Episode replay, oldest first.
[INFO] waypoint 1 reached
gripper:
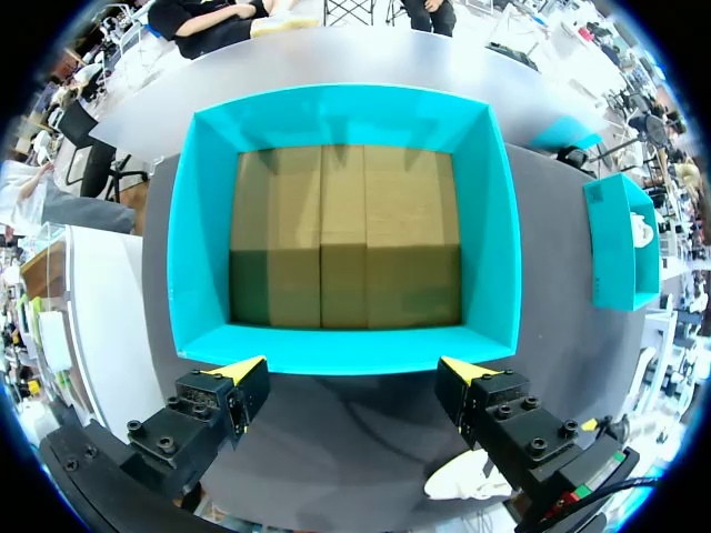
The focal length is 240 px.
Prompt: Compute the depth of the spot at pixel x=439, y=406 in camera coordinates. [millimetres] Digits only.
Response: 339

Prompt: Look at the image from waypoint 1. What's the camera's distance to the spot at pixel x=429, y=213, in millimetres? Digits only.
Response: 332

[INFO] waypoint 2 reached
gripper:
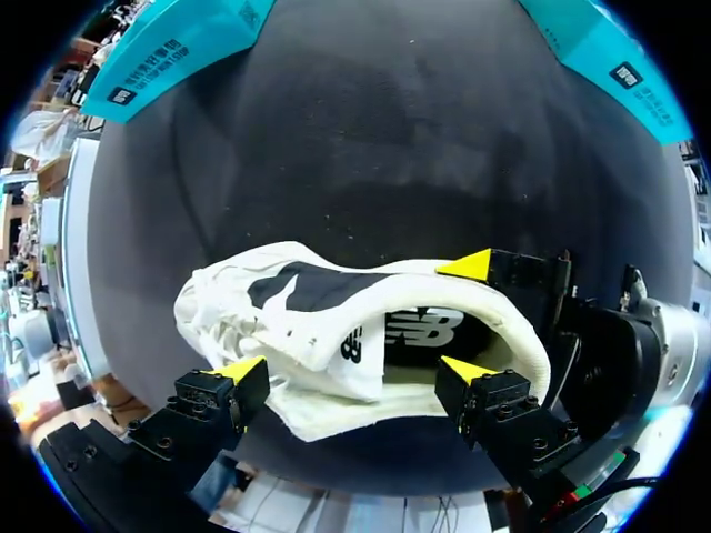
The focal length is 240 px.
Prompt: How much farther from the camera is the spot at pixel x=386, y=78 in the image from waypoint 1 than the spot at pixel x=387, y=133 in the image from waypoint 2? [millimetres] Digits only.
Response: 319

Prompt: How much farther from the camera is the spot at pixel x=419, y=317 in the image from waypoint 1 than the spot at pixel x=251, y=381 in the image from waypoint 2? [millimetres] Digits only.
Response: 244

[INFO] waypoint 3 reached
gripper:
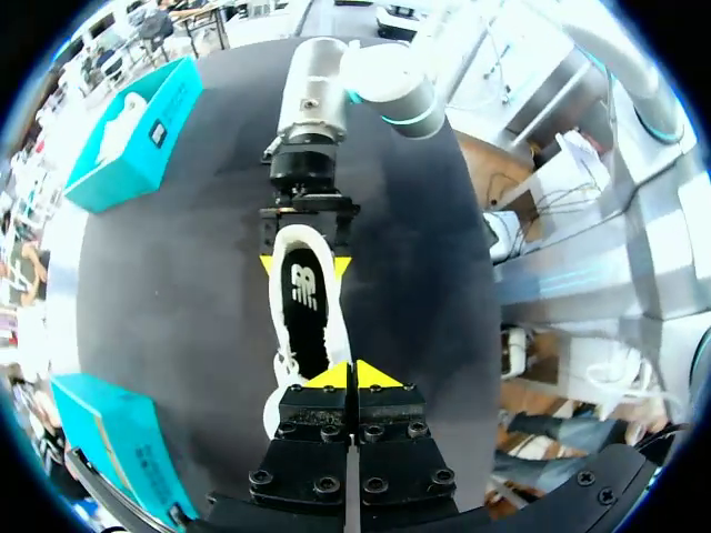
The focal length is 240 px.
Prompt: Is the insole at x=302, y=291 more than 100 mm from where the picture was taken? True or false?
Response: True

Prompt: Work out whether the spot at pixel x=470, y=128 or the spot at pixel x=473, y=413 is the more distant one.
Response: spot at pixel x=470, y=128

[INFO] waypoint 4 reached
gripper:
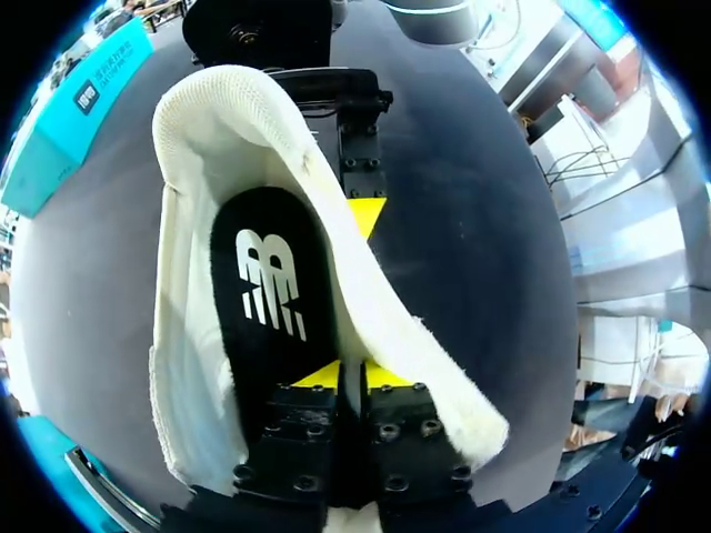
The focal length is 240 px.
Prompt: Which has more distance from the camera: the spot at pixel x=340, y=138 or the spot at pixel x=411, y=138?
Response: spot at pixel x=411, y=138

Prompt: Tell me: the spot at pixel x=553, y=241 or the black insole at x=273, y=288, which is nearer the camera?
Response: black insole at x=273, y=288

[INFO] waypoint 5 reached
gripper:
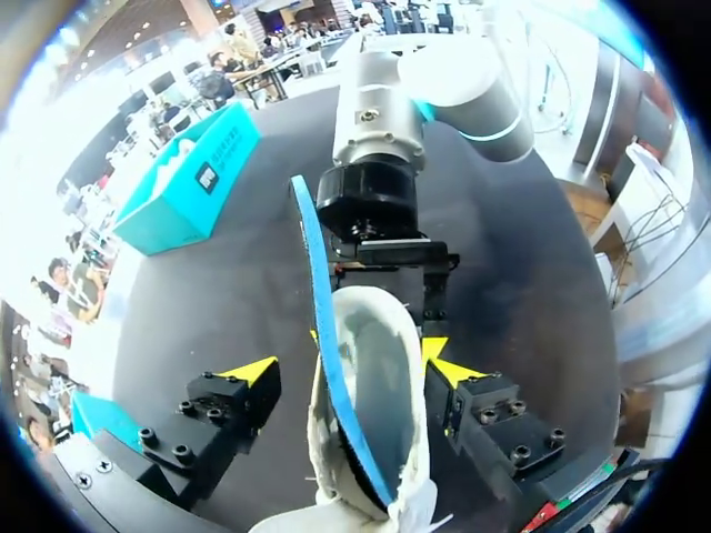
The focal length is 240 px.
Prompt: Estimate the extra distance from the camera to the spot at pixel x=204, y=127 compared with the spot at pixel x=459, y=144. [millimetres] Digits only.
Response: 135

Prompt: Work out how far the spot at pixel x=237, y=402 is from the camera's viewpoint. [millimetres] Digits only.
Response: 66

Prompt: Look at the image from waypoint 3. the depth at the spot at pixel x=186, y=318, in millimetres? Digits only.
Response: 306

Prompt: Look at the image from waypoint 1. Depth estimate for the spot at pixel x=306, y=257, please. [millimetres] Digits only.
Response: 331

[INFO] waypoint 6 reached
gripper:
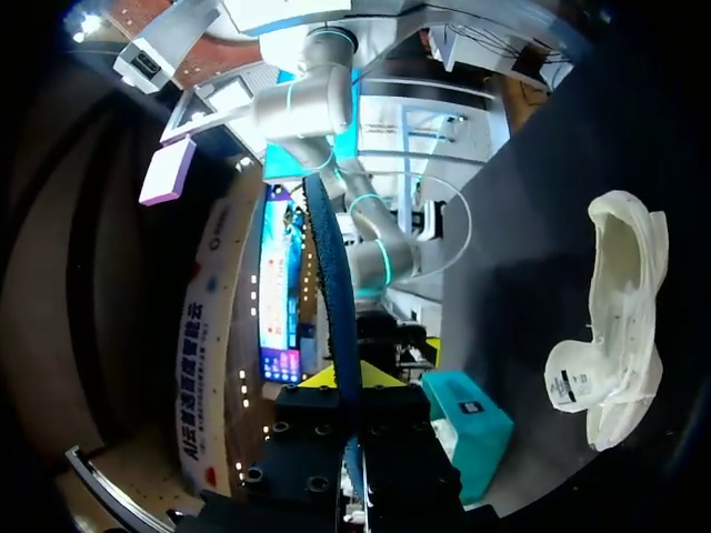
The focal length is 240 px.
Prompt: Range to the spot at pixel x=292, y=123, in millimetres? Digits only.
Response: 334

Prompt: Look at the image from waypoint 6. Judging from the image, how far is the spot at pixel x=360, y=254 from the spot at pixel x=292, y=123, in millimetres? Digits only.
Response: 283

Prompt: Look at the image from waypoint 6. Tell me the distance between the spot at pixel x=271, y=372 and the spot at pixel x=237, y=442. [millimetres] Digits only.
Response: 2400

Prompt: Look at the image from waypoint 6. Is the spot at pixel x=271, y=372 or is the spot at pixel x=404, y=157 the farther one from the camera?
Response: spot at pixel x=271, y=372

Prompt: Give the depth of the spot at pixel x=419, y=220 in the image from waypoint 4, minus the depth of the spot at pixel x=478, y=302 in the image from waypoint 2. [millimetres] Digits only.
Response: 70

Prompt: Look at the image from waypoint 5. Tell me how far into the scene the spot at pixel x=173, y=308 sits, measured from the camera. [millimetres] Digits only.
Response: 336

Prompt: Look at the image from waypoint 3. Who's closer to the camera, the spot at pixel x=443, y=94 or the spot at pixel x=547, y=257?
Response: spot at pixel x=547, y=257

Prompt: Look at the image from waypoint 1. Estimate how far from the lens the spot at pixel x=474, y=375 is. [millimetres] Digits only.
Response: 77

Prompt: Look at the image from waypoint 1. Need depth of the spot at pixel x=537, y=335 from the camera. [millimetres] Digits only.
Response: 342

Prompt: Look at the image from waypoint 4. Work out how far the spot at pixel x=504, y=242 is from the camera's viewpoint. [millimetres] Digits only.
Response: 184

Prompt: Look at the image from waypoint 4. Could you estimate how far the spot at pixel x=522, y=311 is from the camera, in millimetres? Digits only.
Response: 176

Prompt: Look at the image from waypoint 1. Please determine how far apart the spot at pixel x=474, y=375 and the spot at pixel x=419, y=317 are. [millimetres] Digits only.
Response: 261

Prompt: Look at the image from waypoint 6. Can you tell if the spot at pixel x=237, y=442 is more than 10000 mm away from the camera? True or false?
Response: False

